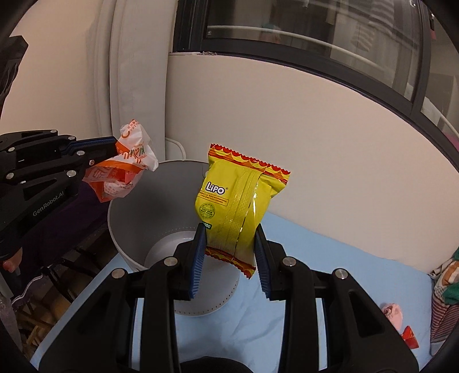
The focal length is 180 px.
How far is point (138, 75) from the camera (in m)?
0.36
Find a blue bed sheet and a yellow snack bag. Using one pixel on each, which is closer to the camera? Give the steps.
Blue bed sheet: pixel (244, 332), depth ~ 30.2 cm
Yellow snack bag: pixel (239, 185), depth ~ 12.0 cm
Compare the depths: 12.0 < 30.2
Closer to the camera: yellow snack bag
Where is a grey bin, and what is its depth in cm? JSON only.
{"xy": [157, 217], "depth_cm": 32.8}
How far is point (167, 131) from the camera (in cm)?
62.7
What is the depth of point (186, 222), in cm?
38.6
